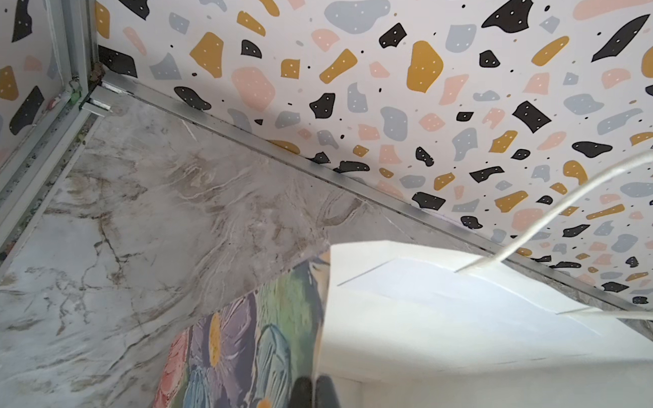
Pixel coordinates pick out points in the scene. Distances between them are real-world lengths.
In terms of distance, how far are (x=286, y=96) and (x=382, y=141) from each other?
14.9 cm

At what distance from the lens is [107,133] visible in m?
0.369

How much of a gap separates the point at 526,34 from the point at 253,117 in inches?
13.10

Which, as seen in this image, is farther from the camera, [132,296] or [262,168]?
[262,168]

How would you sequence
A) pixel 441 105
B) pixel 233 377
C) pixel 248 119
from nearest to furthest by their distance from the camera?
pixel 233 377
pixel 441 105
pixel 248 119

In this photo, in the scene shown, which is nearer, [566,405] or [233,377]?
[233,377]

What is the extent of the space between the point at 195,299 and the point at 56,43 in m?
0.306

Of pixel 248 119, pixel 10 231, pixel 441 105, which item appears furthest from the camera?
pixel 248 119

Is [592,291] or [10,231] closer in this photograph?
[10,231]

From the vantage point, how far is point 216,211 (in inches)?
15.44

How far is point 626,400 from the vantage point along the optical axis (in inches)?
7.00

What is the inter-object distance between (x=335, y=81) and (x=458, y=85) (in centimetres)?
14.8

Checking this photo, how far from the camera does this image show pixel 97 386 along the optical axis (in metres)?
0.268

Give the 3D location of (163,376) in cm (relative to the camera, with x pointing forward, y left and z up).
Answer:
(27.0, 13.5, -13.2)

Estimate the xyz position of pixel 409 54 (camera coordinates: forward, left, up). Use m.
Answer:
(0.389, -0.093, 0.157)

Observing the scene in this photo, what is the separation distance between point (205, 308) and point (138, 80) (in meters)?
0.296

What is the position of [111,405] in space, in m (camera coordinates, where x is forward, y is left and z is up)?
(0.267, 0.177, -0.154)

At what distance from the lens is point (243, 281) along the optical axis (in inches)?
14.50

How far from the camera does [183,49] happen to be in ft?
1.299

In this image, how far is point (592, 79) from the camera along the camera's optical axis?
400 millimetres

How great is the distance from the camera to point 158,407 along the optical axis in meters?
0.249

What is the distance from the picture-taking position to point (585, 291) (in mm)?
733

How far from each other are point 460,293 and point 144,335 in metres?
0.277
